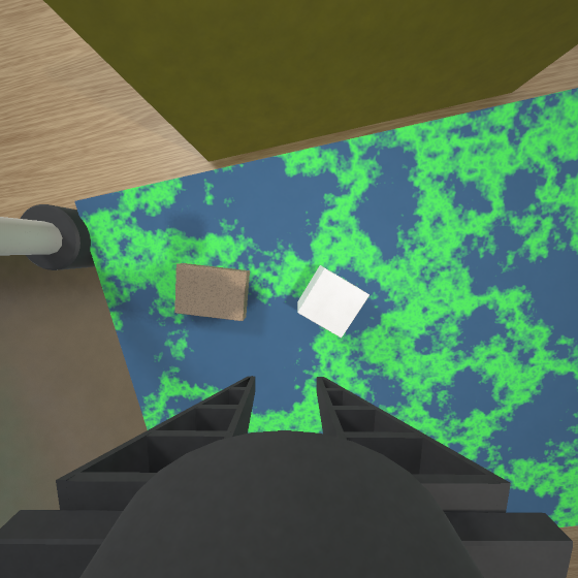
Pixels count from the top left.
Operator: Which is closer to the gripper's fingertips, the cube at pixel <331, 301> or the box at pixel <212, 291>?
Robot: cube
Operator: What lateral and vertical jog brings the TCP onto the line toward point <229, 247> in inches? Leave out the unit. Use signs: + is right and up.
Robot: -3.2, 2.8
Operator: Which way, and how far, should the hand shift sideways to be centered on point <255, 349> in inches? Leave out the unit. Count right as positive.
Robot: -1.9
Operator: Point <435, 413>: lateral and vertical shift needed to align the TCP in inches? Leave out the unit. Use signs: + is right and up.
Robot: 9.0, -7.2
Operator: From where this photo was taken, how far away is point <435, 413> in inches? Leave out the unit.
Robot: 14.5
